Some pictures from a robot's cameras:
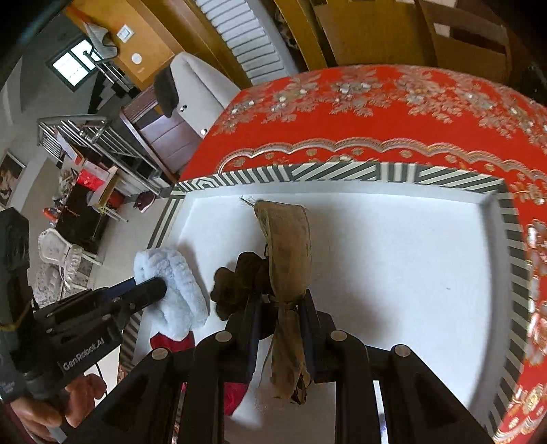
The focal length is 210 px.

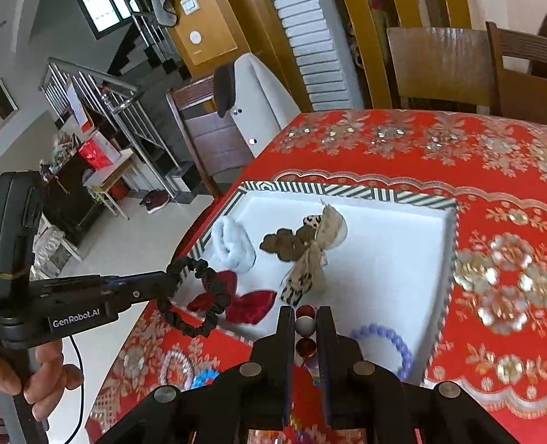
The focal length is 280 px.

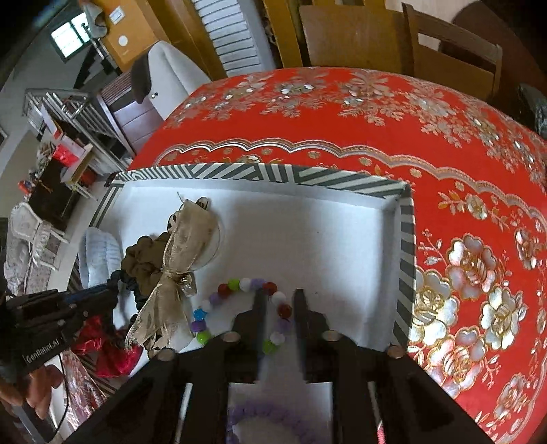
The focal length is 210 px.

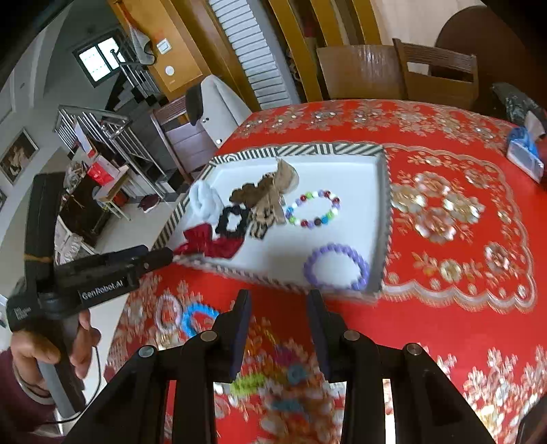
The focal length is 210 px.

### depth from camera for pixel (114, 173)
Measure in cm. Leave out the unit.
192

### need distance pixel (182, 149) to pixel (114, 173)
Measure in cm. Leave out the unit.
184

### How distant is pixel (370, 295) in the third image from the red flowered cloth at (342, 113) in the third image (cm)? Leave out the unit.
21

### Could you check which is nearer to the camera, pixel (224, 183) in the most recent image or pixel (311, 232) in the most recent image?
pixel (311, 232) in the most recent image

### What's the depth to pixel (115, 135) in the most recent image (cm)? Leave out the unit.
132

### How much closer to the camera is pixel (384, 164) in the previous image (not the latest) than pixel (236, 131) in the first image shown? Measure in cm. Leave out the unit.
13

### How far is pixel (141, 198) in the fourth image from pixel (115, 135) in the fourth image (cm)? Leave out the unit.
115

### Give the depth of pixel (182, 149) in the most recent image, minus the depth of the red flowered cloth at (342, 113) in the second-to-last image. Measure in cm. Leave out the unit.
71

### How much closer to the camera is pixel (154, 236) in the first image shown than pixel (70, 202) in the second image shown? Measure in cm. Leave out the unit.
240

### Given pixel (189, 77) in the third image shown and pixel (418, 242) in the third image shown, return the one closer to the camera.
pixel (418, 242) in the third image shown

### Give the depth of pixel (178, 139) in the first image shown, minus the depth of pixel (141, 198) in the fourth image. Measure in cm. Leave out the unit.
-167

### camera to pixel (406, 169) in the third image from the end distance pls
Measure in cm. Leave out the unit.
39

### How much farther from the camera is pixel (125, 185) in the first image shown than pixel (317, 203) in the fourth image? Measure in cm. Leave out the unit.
176

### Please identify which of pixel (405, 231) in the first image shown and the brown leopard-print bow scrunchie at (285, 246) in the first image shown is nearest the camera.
brown leopard-print bow scrunchie at (285, 246) in the first image shown

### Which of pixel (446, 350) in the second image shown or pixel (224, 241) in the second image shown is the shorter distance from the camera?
pixel (446, 350) in the second image shown

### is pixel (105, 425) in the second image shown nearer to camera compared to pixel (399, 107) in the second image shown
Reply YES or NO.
YES

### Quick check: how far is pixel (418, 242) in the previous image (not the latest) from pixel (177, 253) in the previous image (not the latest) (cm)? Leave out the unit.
18

